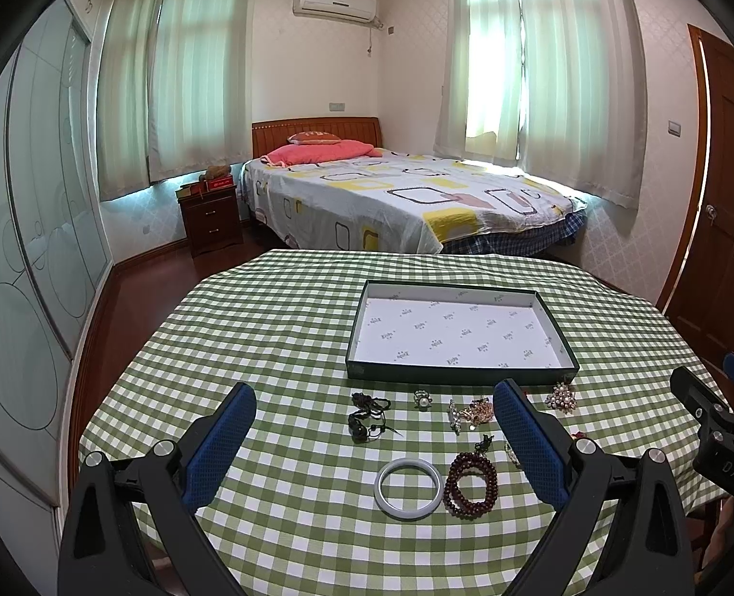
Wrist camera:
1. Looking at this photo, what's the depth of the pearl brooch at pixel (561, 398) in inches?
12 inches
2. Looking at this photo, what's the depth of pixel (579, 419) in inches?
12 inches
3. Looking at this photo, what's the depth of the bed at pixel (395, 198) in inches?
37 inches
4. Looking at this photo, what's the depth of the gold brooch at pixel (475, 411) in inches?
13 inches
